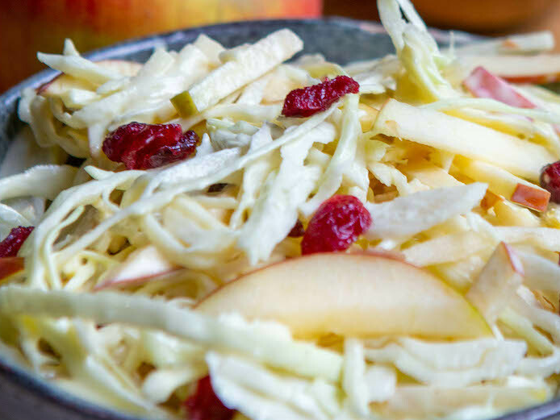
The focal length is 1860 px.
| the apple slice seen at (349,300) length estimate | 52 millimeters |
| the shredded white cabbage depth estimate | 356 millimeters |
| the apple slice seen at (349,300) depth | 339 millimeters |
